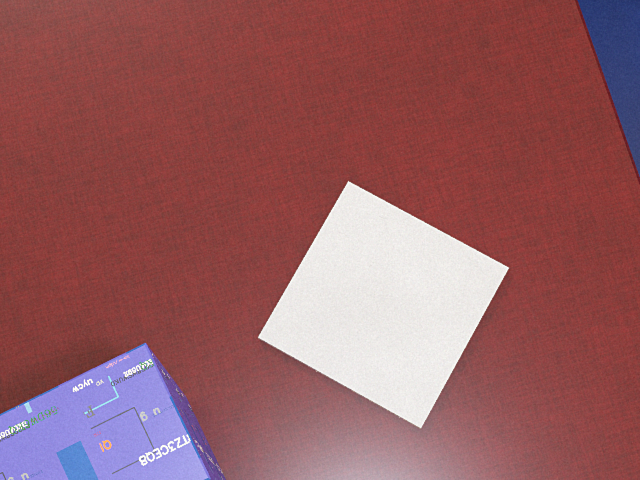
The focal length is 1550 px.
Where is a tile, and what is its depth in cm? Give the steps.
Location: (383, 304)
Endpoints: (304, 259), (464, 348)
Size in pixels = √((464 − 304)² + (348 − 259)²) = 183 px
Real size ≈ 9.3 cm
Depth = focal length × real size / size in pixels = 1550 × 9.3 / 183 = 78.8 cm
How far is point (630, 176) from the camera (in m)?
0.81
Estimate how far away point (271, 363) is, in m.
0.79
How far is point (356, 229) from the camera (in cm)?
79.6
